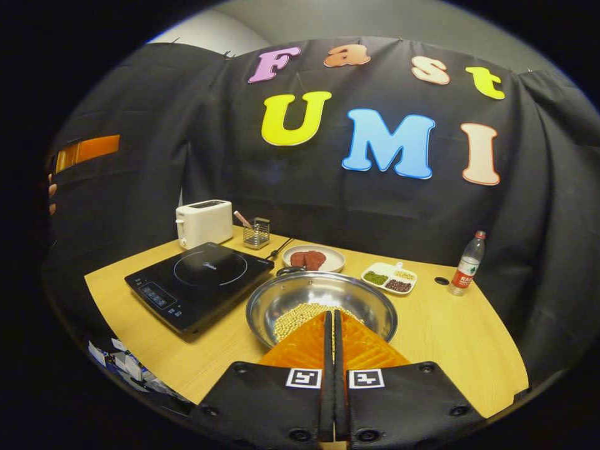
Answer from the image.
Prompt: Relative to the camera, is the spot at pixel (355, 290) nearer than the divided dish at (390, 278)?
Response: yes

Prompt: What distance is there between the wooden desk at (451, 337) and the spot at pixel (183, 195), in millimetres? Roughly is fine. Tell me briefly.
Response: It comes to 1335 mm.

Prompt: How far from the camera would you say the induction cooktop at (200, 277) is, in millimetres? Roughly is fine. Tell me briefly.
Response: I'd say 431 mm.

